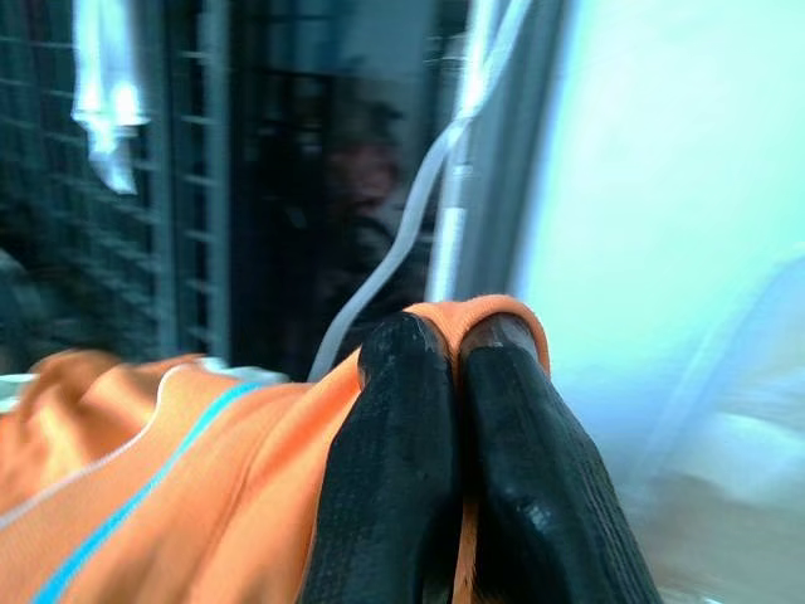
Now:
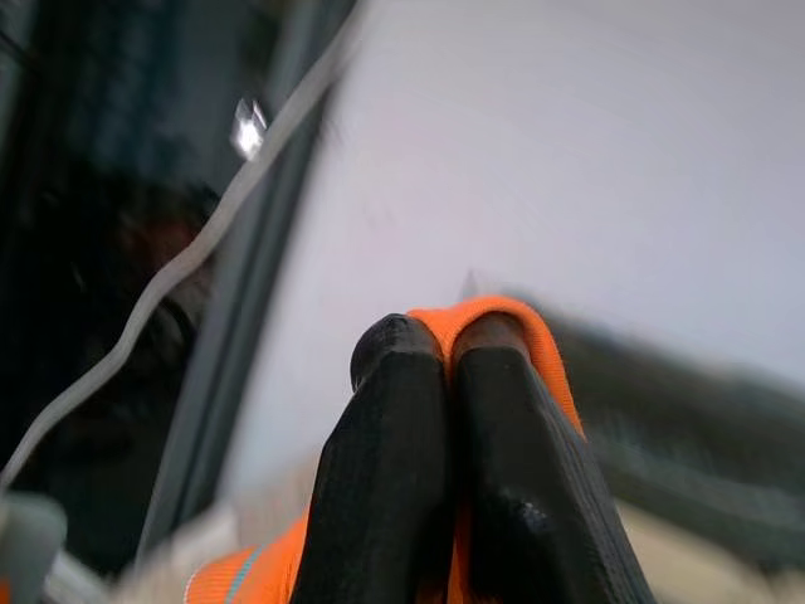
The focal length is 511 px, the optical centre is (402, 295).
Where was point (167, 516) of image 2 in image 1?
hidden
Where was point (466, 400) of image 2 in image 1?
on the gripper
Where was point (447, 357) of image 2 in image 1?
on the gripper
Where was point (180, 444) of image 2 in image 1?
hidden
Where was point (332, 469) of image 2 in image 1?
on the gripper
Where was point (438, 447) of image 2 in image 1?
on the gripper
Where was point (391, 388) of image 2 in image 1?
on the gripper
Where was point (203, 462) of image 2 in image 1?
hidden
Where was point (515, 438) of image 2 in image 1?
on the gripper
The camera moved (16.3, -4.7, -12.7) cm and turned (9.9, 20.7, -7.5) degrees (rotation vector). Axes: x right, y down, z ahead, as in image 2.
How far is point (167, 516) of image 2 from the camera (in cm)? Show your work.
Match in image 1: hidden, so can't triangulate
Depth ≈ 88.2 cm
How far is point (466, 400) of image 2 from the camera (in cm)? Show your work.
Match in image 1: it moves with the camera, so can't triangulate
Depth ≈ 6.9 cm
